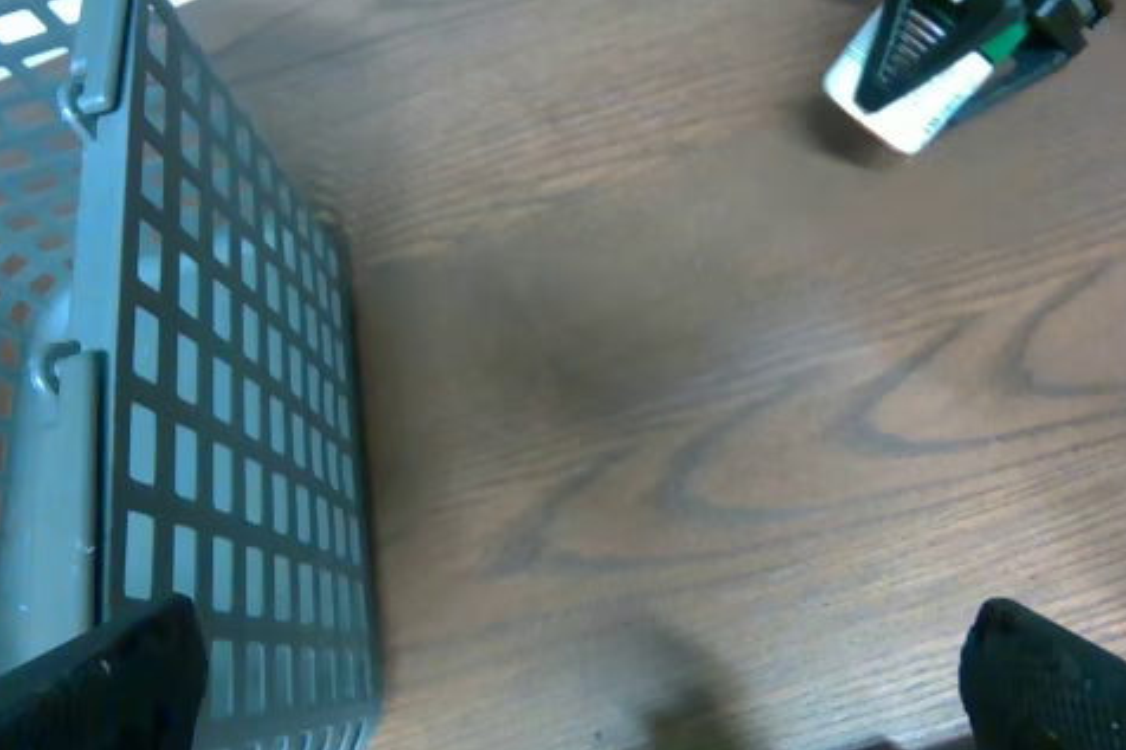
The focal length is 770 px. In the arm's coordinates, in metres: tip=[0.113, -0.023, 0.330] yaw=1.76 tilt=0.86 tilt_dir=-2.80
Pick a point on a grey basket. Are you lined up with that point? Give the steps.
Grey basket: at (93, 445)
Spot straight below the gripper: (694, 674)
Gap right in the picture ≈ -0.141 m
Gap up in the picture ≈ 0.051 m
Picture right, in the arm's axes = (cos(yaw), sin(yaw)) = (cos(1.76), sin(1.76)) = (-0.188, 0.982)
Picture up, in the arm's axes = (-sin(yaw), cos(yaw)) = (-0.982, -0.188)
Move = gap right × picture right + gap up × picture up = -0.141 × (-0.188, 0.982) + 0.051 × (-0.982, -0.188) = (-0.024, -0.148) m
Target = tip + move = (0.113, -0.023) + (-0.024, -0.148) = (0.089, -0.171) m
Length of the move = √((-0.024)² + (-0.148)²) = 0.150 m
Lined up (within 0.02 m)? 0.150 ≥ 0.02, so no
